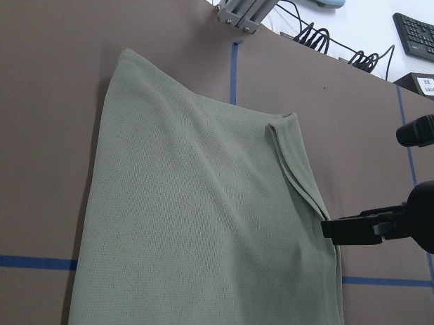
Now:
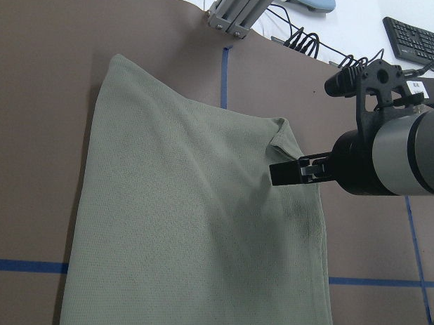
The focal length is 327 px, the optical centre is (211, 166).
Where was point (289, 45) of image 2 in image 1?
[299, 40]
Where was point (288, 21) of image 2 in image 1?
[297, 17]
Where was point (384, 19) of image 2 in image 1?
[394, 15]
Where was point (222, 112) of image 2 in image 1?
[232, 108]
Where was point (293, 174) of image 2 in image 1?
moved
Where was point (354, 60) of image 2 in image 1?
[364, 56]
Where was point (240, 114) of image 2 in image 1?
[250, 111]
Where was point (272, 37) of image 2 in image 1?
[281, 33]
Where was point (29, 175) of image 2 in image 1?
[37, 170]
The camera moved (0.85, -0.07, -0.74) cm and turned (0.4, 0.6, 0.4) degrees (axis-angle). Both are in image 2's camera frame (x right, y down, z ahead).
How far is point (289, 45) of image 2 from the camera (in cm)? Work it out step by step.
In image 1: (299, 40)
Lens distortion: small
Without the rotation = (299, 40) rotated by (-0.4, -0.6, -0.4) degrees = (294, 42)
Parallax in x = 294 - 289 = 5 px, too small to triangulate
Estimated depth: about 69.5 cm
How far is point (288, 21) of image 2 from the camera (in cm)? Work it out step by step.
In image 1: (297, 17)
Lens distortion: small
Without the rotation = (297, 17) rotated by (-0.4, -0.6, -0.4) degrees = (292, 20)
Parallax in x = 292 - 288 = 4 px, too small to triangulate
Estimated depth: about 76.9 cm
